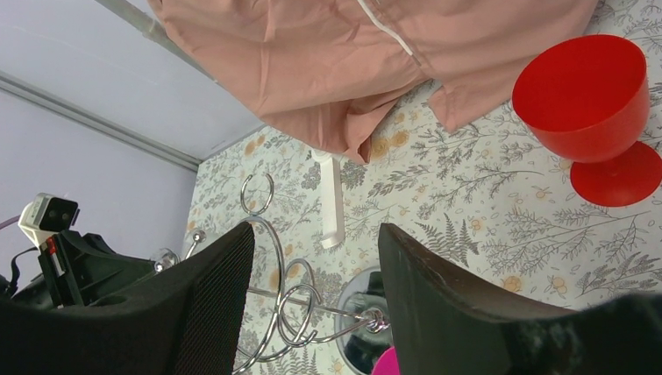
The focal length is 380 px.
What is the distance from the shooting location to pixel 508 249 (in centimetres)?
43.3

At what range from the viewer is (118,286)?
40.5 centimetres

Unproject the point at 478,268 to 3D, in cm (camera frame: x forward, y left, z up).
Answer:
(44.7, -17.1, -9.4)

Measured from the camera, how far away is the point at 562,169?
16.73 inches

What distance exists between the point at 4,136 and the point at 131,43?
0.356m

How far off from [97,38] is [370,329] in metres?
0.695

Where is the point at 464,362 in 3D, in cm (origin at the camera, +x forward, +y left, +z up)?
(6.6, -2.3, -3.0)

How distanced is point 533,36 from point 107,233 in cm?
91.2

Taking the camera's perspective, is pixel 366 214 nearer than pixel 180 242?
Yes

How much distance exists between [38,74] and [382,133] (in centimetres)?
72.9

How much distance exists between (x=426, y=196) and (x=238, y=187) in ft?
1.582

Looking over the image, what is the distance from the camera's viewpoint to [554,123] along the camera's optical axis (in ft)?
1.083

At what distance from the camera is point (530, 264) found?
1.354 feet

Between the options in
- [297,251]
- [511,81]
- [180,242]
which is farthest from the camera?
[180,242]

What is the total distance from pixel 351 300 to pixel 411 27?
1.184ft

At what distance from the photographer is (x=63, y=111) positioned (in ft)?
2.775

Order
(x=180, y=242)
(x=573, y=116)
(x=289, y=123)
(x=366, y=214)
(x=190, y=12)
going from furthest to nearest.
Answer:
1. (x=180, y=242)
2. (x=366, y=214)
3. (x=289, y=123)
4. (x=190, y=12)
5. (x=573, y=116)

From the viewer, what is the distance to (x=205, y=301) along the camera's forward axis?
88mm

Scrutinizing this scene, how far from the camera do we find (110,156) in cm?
91.8

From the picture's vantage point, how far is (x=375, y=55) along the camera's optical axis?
484mm

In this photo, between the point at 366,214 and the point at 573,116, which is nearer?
the point at 573,116

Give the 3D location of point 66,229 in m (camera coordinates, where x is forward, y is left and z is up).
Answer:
(0.425, 0.306, -0.049)
